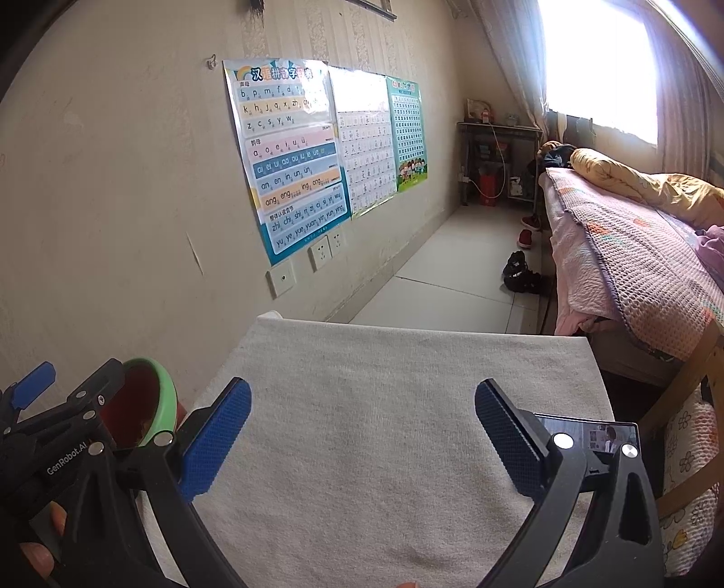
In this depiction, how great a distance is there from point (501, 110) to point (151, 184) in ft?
8.568

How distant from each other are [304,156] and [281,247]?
281 mm

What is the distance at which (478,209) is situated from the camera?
204.5 cm

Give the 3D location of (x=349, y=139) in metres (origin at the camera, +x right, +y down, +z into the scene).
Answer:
(-0.047, -0.578, 0.850)

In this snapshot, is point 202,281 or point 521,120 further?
point 521,120

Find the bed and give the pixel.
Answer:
[634,258]

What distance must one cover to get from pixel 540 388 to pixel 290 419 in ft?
0.965

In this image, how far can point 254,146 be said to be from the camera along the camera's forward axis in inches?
22.54

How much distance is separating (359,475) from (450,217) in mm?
2001

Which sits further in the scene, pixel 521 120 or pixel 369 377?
pixel 521 120

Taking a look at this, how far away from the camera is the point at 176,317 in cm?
52.1

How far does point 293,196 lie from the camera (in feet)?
2.406

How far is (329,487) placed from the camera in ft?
0.728

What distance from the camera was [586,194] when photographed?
2.603 ft

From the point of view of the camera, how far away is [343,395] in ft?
1.022

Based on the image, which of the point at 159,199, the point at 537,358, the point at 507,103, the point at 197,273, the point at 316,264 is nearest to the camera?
the point at 537,358

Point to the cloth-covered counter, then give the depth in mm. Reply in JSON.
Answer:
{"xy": [385, 385], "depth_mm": 317}

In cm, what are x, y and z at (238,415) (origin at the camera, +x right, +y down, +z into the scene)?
(-4.8, 4.3, 9.4)

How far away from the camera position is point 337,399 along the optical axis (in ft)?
1.009

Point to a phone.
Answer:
(588, 434)
